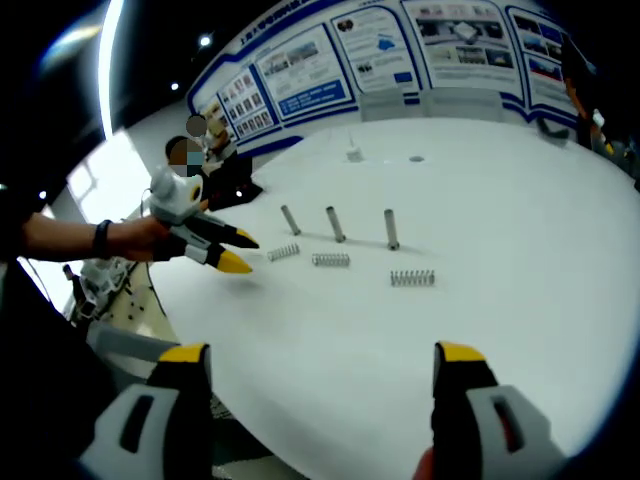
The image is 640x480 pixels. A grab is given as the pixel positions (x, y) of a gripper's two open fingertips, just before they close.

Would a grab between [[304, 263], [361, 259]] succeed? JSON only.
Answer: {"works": true}

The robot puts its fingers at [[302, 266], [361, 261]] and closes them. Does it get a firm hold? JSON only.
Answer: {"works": false, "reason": "slips"}

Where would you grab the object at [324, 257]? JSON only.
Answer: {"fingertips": [[309, 260], [355, 261]]}

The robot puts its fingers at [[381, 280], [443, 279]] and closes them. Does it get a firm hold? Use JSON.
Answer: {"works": true}

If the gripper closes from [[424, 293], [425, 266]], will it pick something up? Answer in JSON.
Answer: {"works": true}

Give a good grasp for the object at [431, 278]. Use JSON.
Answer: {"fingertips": [[411, 269], [413, 289]]}

